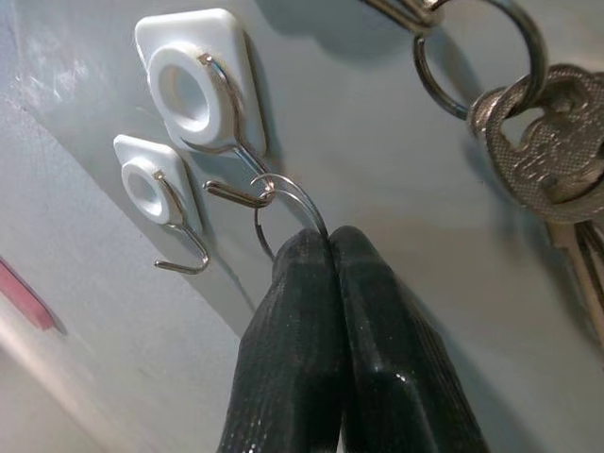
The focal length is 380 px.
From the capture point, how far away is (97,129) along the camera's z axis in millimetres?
167

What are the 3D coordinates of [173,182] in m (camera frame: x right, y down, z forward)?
(-0.048, -0.015, 0.146)

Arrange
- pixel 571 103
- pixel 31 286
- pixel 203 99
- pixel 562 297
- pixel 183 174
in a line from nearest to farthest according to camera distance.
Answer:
pixel 571 103 → pixel 562 297 → pixel 203 99 → pixel 183 174 → pixel 31 286

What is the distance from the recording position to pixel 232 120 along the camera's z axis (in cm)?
10.5

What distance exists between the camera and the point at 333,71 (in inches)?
3.31

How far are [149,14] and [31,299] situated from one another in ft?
1.737

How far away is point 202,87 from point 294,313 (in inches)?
2.65

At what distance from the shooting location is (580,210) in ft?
0.214

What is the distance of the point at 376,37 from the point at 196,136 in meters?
0.062

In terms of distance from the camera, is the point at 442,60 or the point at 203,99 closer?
the point at 442,60

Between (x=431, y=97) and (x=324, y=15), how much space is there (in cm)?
2.8

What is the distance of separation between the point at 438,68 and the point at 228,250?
10.8 centimetres

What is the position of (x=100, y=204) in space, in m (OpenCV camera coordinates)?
(-0.113, -0.010, 0.217)

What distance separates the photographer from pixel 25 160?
25.6cm

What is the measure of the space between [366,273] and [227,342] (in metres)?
0.161

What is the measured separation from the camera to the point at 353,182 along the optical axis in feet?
0.318

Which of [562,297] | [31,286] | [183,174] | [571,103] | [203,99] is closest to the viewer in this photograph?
[571,103]

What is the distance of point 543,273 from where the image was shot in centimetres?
8.1

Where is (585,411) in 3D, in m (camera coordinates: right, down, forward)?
(0.070, 0.046, 0.094)

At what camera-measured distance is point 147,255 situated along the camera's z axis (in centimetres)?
21.7

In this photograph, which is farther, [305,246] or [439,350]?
[305,246]

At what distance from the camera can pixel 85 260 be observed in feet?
0.990

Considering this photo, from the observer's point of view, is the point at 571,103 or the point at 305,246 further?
the point at 305,246
